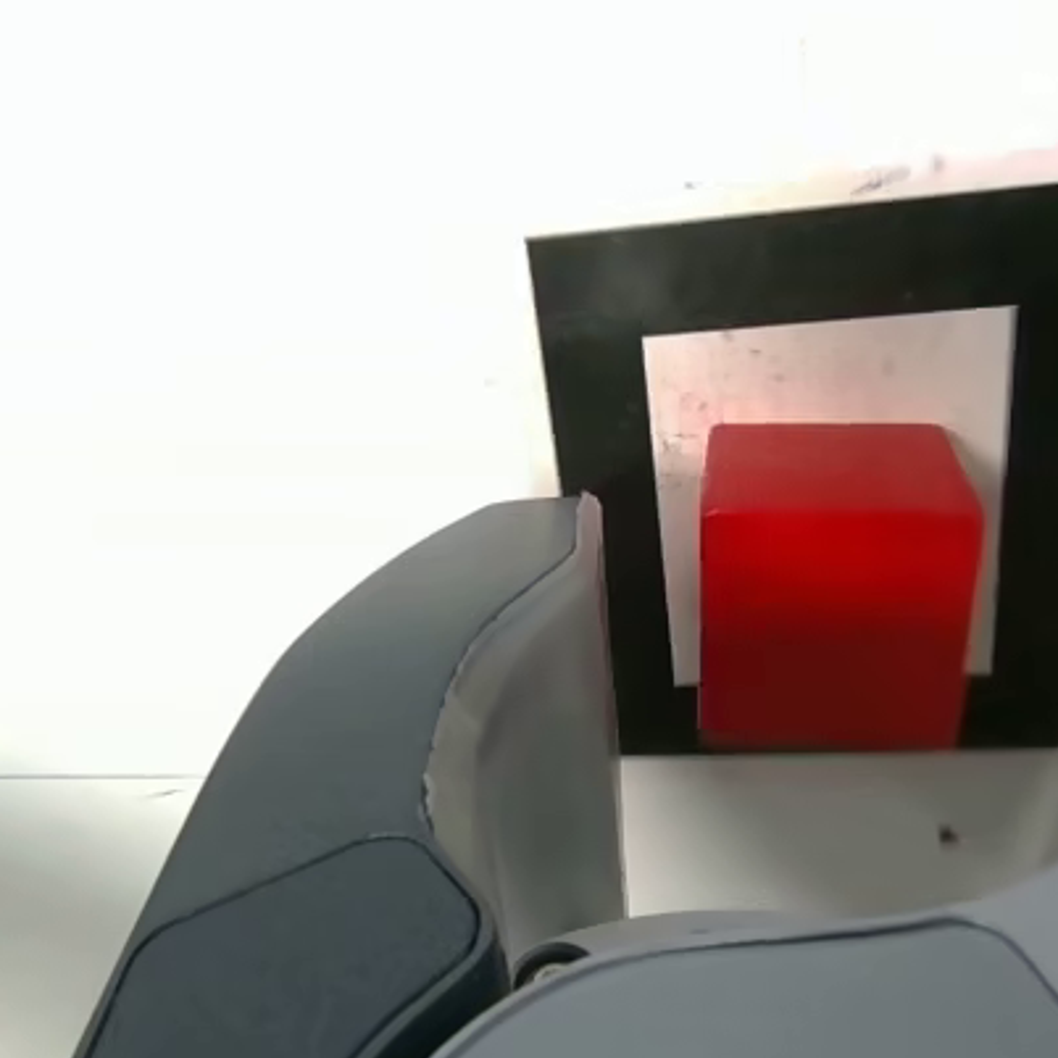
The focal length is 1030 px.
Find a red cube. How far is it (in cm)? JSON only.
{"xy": [840, 525], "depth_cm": 14.6}
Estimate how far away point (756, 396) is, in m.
0.18
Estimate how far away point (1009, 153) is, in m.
0.16
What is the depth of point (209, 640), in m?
0.22
